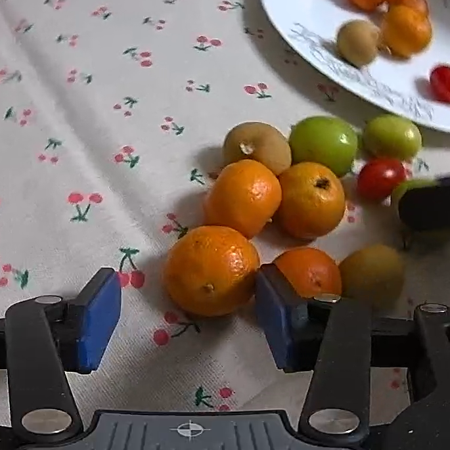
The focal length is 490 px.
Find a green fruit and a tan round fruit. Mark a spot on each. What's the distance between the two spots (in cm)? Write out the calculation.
Green fruit: at (327, 140), depth ≈ 21.4 cm
Tan round fruit: at (250, 140), depth ≈ 20.8 cm
Gap in the image plane ≈ 3.6 cm
Depth gap = 21.4 − 20.8 = 0.6 cm
Straight-line distance = √(gap in the image plane² + depth gap²) = √(3.6² + 0.6²) = 3.6 cm
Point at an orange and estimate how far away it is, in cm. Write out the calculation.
Pixel: (210, 268)
Edge pixels: (200, 315), (220, 226)
Apparent size = √((220 − 200)² + (315 − 226)²) = 91 px
Real size ≈ 3.2 cm
Depth = focal length × real size ÷ apparent size = 490 × 3.2 ÷ 91 = 17.2 cm
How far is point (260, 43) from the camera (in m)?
0.292
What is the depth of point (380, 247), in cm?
18.1
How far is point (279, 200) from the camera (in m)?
0.193
